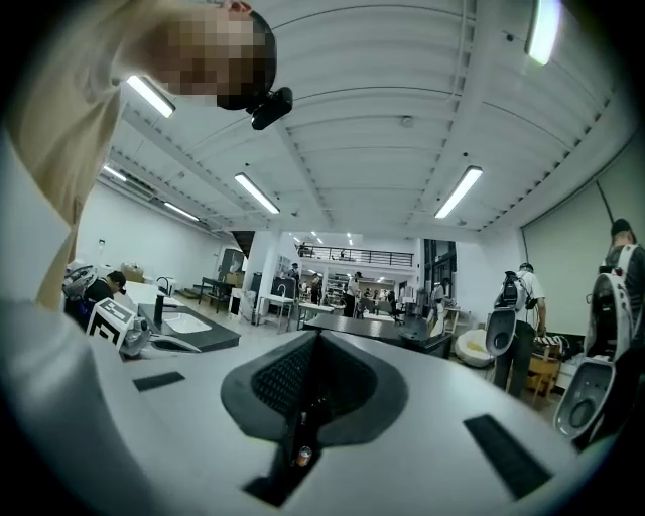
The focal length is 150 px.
Which object has the greater depth, the point at column 186, row 230 or the point at column 372, row 226? Reply in plain English.
Answer: Given the point at column 186, row 230 and the point at column 372, row 226, the farther one from the lens is the point at column 186, row 230.
Which sits in front relative to the camera, the point at column 356, row 138 or the point at column 227, row 263? Reply in plain English.
Answer: Depth-wise, of the point at column 356, row 138 and the point at column 227, row 263, the nearer is the point at column 356, row 138.
Estimate how far from the lens the point at column 397, row 150 is. Round it. Reply in plain English.
Answer: The camera's distance to the point at column 397, row 150 comes out to 1.5 m.
Depth difference? the point at column 365, row 202 vs. the point at column 438, row 140. Round it. Reply in plain English.
Answer: The point at column 365, row 202 is more remote from the camera than the point at column 438, row 140 by 1.5 m.
